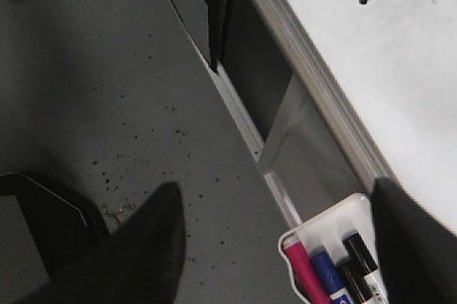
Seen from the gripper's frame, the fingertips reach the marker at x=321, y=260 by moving three centimetres right, twenty centimetres down and twenty-one centimetres forward.
